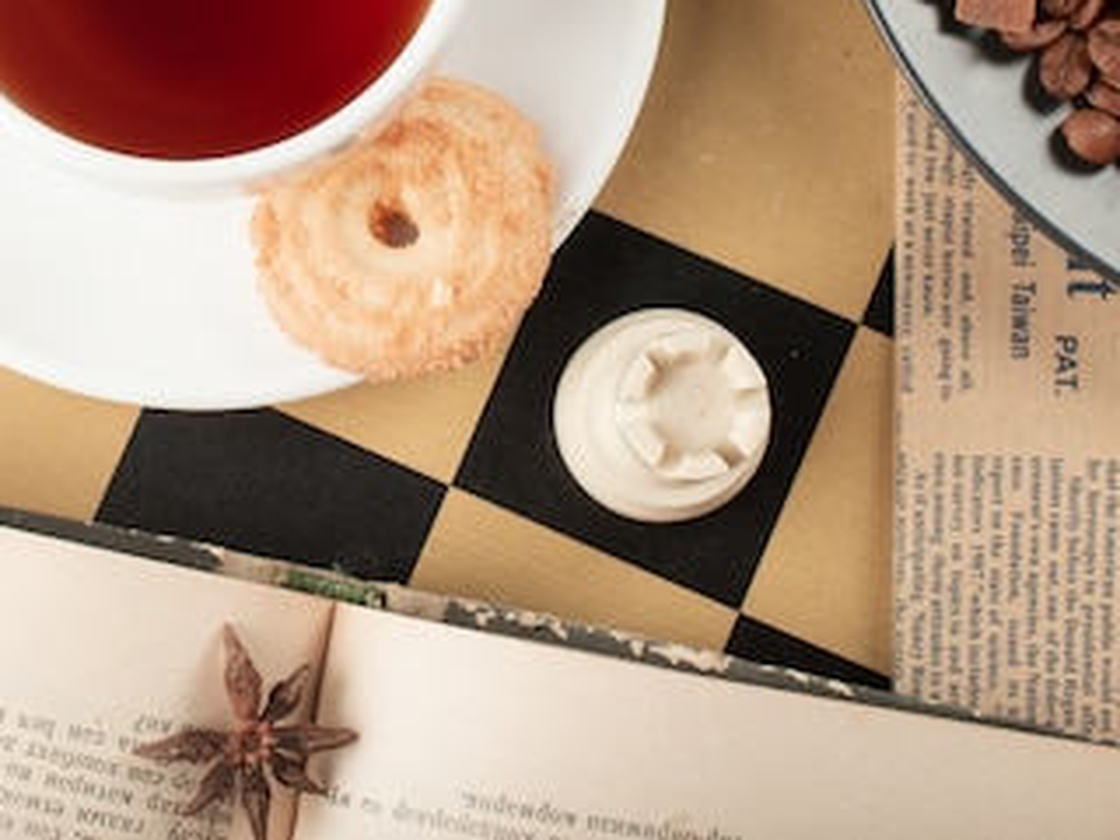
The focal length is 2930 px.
- The round cookie seen at column 411, row 239 is how far from the white saucer seen at column 183, row 253?
A: 64 millimetres B: 39 millimetres
- B: 39 millimetres
- the depth at the white saucer seen at column 183, row 253?
A: 474 millimetres B: 226 millimetres C: 327 millimetres
- A: 474 millimetres
- Say the depth of the round cookie seen at column 411, row 239.
A: 484 millimetres B: 1003 millimetres C: 233 millimetres D: 2080 millimetres
- A: 484 millimetres
- Guess how far the point at column 603, row 526 is from the lens.
A: 249 millimetres B: 55 millimetres C: 118 millimetres D: 529 millimetres
- D: 529 millimetres
- Would you say the point at column 369, row 229 sits under 700 millimetres away from the camera?
A: Yes B: No
- A: Yes
- From where this photo was taken, how far away is the point at column 1034, row 586?
A: 979 millimetres B: 280 millimetres C: 150 millimetres D: 524 millimetres
- D: 524 millimetres
